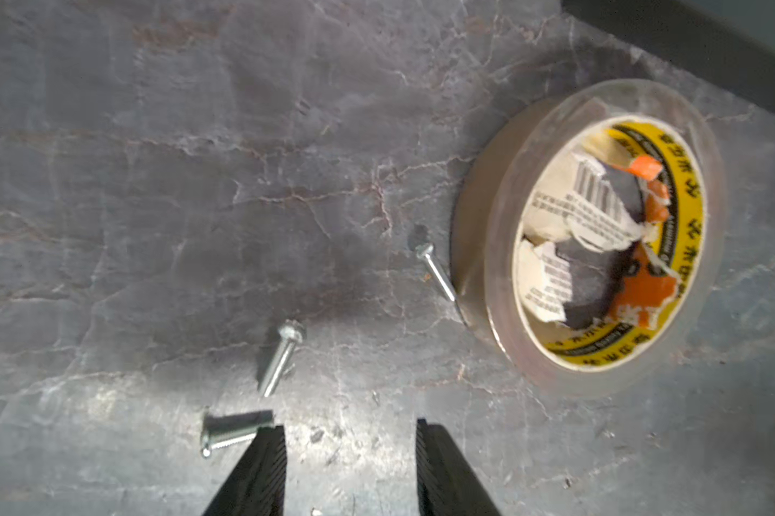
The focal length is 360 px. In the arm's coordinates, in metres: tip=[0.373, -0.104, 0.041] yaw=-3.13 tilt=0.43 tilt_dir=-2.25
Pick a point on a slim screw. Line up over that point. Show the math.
Slim screw: pixel (291, 331)
Spot straight below the gripper: (322, 393)
Error right in the image ≈ -0.010 m
Error up in the image ≈ 0.022 m
Image right, in the arm's axes = (cos(yaw), sin(yaw)) = (cos(-3.13), sin(-3.13)) = (-1.000, -0.012)
Image up, in the arm's axes = (-sin(yaw), cos(yaw)) = (0.012, -1.000)
Move = error right × image right + error up × image up = -0.010 × (-1.000, -0.012) + 0.022 × (0.012, -1.000) = (0.010, -0.022) m
Target = tip + move = (0.373, -0.104) + (0.010, -0.022) = (0.383, -0.126) m
Distance to move = √(0.010² + (-0.022)²) = 0.024 m
Lined up before moving (within 0.02 m)? 0.024 ≥ 0.02, so no
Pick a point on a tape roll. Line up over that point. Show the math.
Tape roll: pixel (591, 361)
Spot straight below the gripper: (322, 393)
Error right in the image ≈ 0.094 m
Error up in the image ≈ 0.006 m
Image right, in the arm's axes = (cos(yaw), sin(yaw)) = (cos(-3.13), sin(-3.13)) = (-1.000, -0.012)
Image up, in the arm's axes = (-sin(yaw), cos(yaw)) = (0.012, -1.000)
Move = error right × image right + error up × image up = 0.094 × (-1.000, -0.012) + 0.006 × (0.012, -1.000) = (-0.094, -0.007) m
Target = tip + move = (0.373, -0.104) + (-0.094, -0.007) = (0.279, -0.111) m
Distance to move = √((-0.094)² + (-0.007)²) = 0.094 m
Lined up before moving (within 0.02 m)? 0.094 ≥ 0.02, so no
